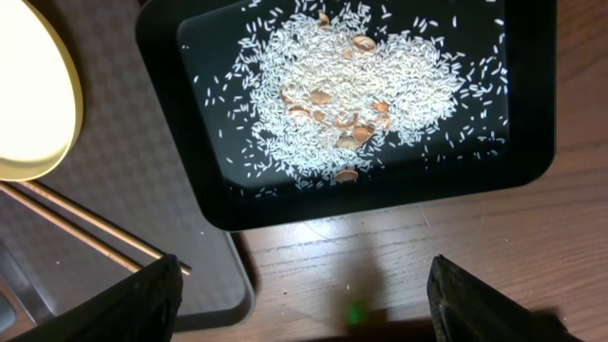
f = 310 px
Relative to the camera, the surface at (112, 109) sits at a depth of 11.3 in.
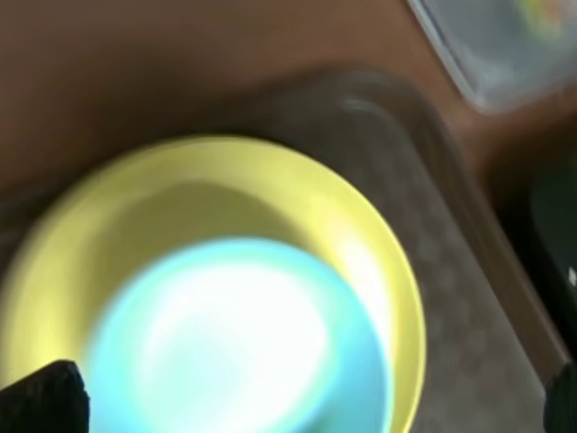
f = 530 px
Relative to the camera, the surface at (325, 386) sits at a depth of 9.7 in.
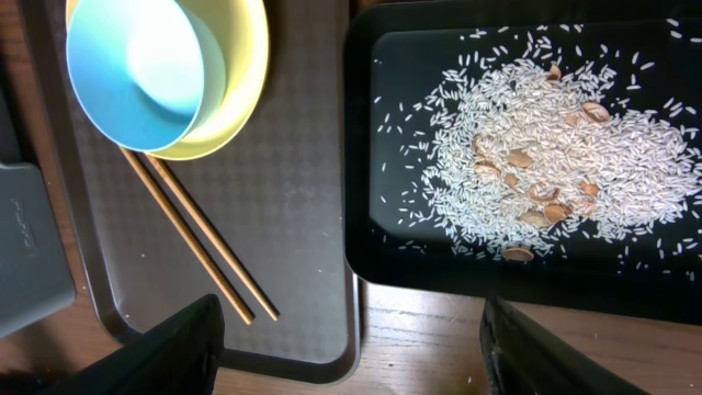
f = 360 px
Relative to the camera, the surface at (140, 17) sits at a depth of 11.3 in.
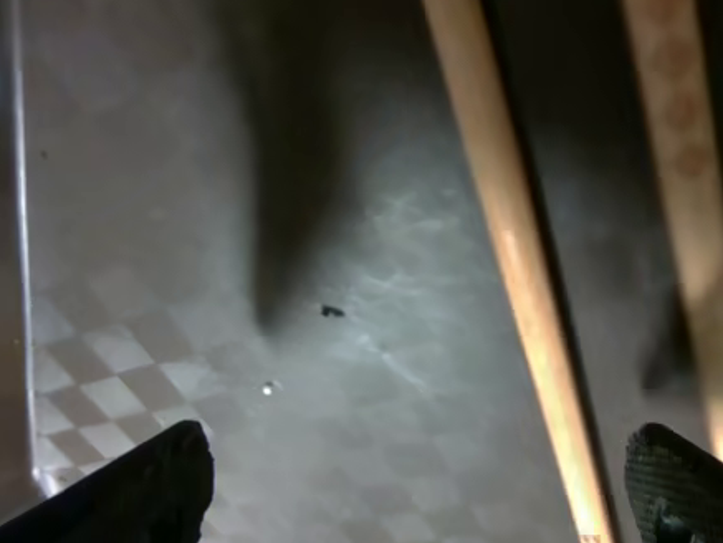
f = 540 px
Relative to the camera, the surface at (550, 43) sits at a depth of 2.8 in.
